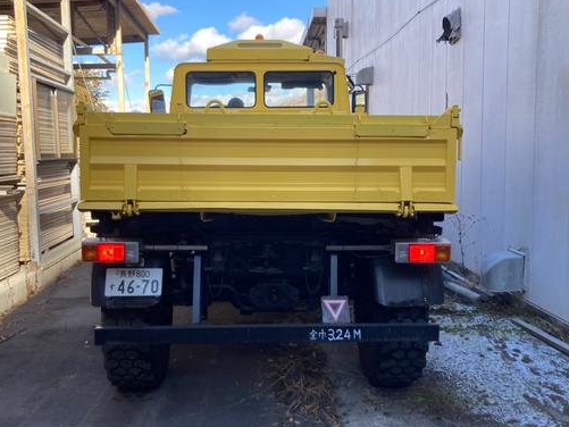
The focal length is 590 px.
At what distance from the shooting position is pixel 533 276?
18.5 feet

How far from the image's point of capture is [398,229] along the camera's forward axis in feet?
12.9

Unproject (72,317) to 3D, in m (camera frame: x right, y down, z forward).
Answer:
(-2.29, 1.12, 6.26)

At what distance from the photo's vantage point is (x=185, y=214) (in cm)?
388

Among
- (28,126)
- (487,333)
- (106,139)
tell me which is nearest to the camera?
(106,139)

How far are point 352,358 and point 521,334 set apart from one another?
1.62 m

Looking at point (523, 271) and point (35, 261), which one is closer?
point (523, 271)

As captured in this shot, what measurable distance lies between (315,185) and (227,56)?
276 centimetres

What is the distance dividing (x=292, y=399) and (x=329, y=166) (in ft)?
5.62

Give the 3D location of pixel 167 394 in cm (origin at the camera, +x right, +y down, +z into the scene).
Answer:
(-86, 133, 428)

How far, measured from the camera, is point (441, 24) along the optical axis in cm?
805

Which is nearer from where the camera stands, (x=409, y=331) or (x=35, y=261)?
(x=409, y=331)

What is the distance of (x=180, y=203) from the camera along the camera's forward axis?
3622mm

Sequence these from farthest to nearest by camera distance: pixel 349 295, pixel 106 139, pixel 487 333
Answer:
pixel 487 333, pixel 349 295, pixel 106 139

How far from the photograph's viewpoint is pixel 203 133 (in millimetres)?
3586

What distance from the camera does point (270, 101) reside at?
595 cm

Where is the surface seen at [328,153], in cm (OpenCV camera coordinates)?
(27, -37, 364)

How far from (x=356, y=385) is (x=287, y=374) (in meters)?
0.55

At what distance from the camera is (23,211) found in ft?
23.4

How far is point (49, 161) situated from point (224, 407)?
5.50 meters

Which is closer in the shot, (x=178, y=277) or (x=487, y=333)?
(x=178, y=277)

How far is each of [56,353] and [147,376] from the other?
1.45 metres

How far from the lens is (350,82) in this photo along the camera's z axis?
612cm
